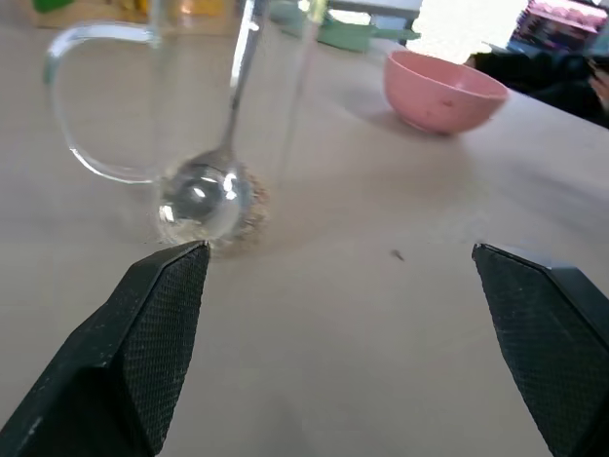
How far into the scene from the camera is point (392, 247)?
0.753 ft

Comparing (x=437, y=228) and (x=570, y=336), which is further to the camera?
(x=437, y=228)

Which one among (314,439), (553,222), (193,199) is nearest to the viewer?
(314,439)

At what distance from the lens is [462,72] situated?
1.436 feet

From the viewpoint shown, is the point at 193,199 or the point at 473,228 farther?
the point at 473,228

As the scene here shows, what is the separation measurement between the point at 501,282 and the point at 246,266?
0.122 metres

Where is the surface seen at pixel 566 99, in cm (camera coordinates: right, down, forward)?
(55.6, -27.4, 81.0)

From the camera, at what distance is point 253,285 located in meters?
0.179

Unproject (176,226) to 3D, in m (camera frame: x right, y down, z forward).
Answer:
(-0.062, -0.001, 0.186)

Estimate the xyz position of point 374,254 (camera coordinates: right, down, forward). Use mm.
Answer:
(40, 15, 219)

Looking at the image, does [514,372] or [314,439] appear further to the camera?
[314,439]

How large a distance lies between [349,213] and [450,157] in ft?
0.580

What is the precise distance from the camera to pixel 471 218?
28.0 cm

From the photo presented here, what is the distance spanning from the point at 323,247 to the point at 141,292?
0.150m

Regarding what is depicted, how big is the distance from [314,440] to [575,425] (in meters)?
0.083

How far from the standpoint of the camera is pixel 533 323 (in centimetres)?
7.6

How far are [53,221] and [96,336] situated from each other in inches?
5.84

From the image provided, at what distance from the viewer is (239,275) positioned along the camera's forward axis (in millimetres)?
181

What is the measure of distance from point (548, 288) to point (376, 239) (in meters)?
0.160

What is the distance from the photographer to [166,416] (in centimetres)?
7.3

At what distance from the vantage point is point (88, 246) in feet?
0.570

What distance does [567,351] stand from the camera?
0.067 metres

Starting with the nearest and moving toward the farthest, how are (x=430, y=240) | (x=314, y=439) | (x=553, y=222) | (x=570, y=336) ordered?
(x=570, y=336), (x=314, y=439), (x=430, y=240), (x=553, y=222)
